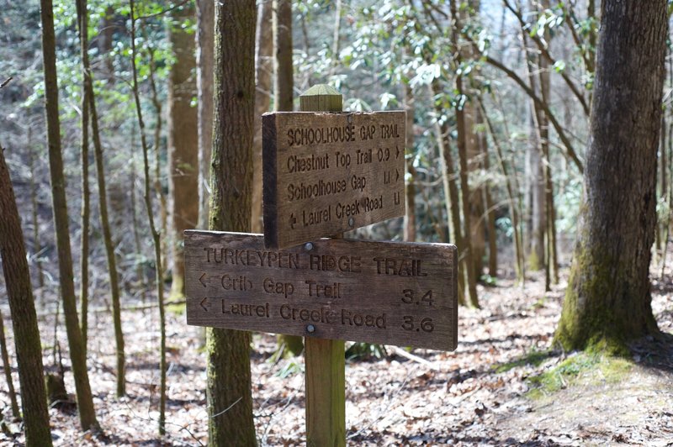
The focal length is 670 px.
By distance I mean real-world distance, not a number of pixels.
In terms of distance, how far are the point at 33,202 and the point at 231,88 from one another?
37.0 feet

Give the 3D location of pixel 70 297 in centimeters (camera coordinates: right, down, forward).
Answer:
(-236, 65, 596)

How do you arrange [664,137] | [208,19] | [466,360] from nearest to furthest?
1. [466,360]
2. [208,19]
3. [664,137]

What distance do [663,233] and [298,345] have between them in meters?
8.47

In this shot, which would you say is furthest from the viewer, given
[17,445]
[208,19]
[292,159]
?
[208,19]

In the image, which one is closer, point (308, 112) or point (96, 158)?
point (308, 112)

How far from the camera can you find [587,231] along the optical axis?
5855 millimetres

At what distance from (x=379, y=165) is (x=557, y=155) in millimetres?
25568

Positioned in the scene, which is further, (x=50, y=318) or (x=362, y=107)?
(x=50, y=318)

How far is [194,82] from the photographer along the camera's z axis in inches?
551

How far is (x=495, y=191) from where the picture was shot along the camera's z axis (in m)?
24.7

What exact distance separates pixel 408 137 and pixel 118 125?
784cm

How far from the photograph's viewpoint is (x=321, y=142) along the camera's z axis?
2.88 meters

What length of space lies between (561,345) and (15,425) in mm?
5012

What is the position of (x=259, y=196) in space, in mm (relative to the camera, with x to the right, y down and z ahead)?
(-1170, -416, 10227)

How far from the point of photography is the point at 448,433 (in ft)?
16.8

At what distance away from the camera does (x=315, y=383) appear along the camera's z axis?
3.20m

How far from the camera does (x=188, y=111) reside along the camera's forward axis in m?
14.0

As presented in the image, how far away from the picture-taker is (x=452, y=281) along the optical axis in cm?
273

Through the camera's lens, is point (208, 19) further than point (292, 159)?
Yes

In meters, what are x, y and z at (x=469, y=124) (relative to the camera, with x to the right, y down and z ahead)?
(3.06, -2.27, 15.42)

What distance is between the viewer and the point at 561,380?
17.9ft

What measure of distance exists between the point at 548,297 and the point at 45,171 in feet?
43.8
